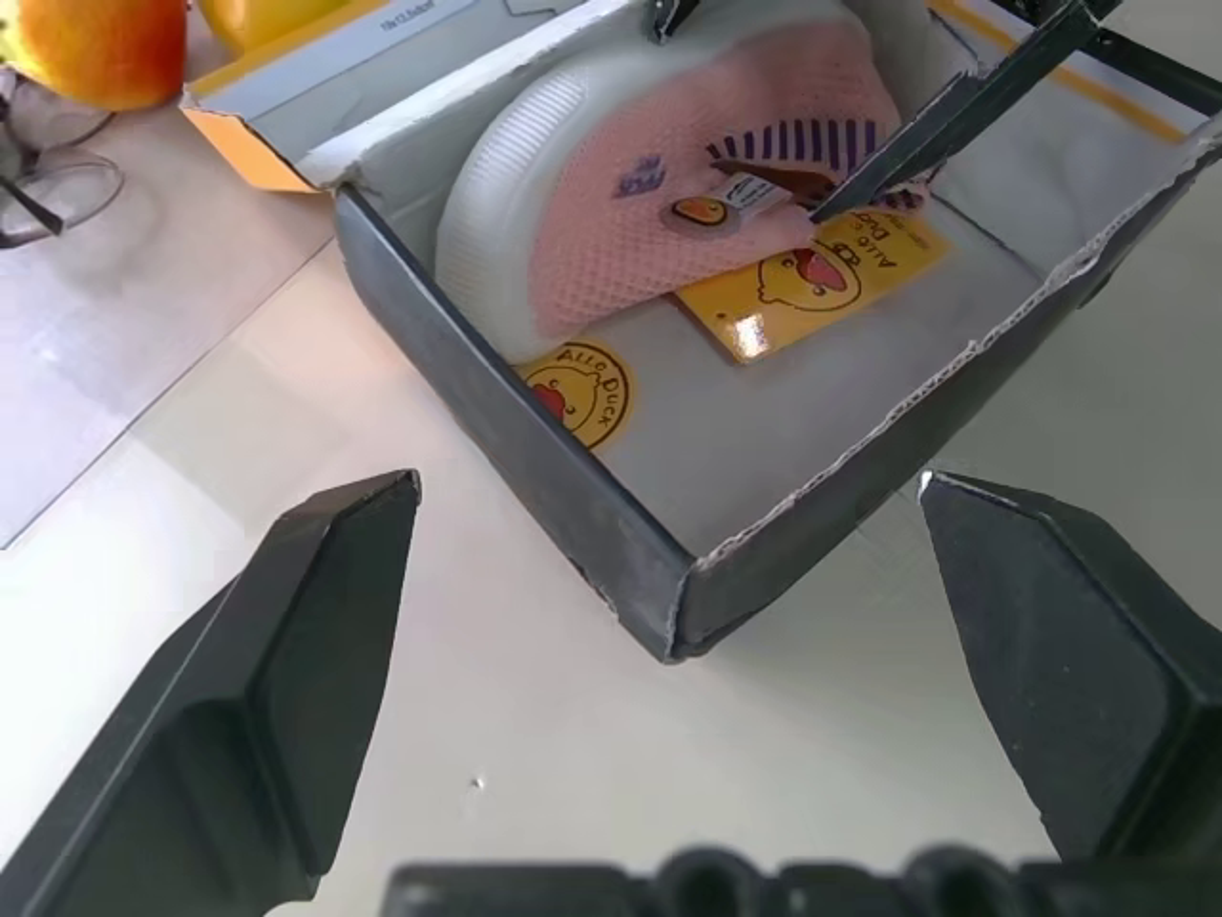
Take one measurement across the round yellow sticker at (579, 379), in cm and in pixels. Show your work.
Physical size ≈ 3.0 cm
Edges: (554, 354), (621, 420)
Size in the image = √((621 - 554)² + (420 - 354)²) = 94 px
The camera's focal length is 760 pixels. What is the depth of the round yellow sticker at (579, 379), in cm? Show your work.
Distance = focal length · physical size / size in the image = 760 · 3.0 / 94 = 24.3 cm
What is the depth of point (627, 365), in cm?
22.9
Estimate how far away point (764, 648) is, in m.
0.193
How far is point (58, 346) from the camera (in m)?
0.241
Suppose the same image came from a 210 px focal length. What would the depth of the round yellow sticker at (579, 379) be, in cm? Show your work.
Distance = focal length · physical size / size in the image = 210 · 3.0 / 94 = 6.7 cm
